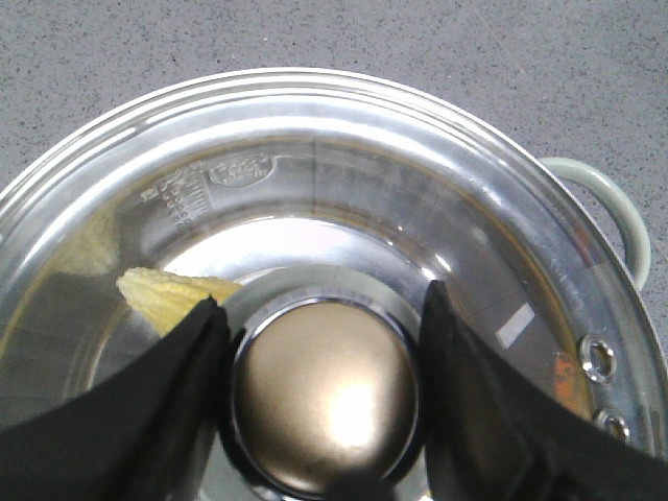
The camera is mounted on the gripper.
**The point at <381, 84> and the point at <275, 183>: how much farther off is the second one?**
Approximately 3.3 cm.

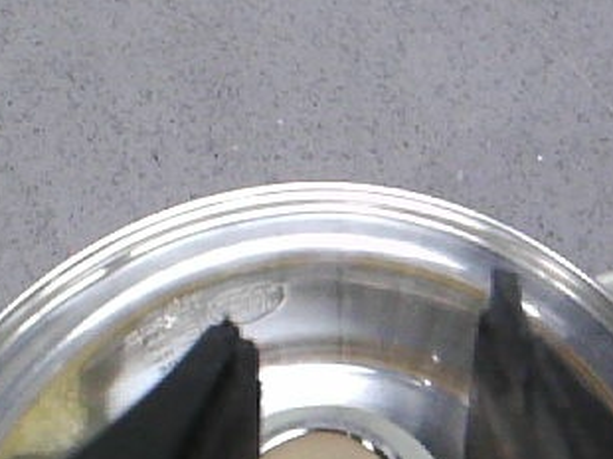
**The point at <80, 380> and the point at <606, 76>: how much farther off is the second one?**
Approximately 19.6 cm.

